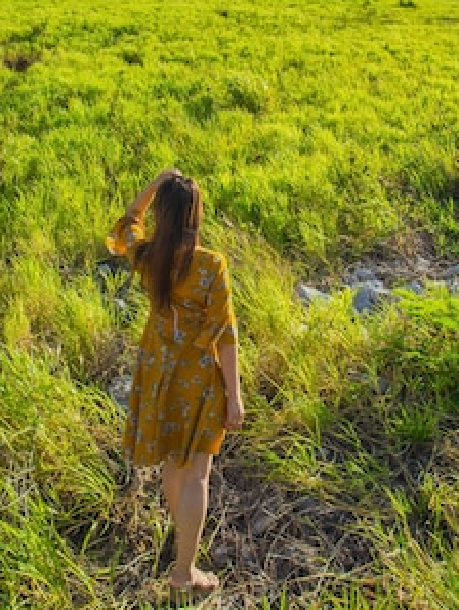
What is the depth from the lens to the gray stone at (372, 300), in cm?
423.8
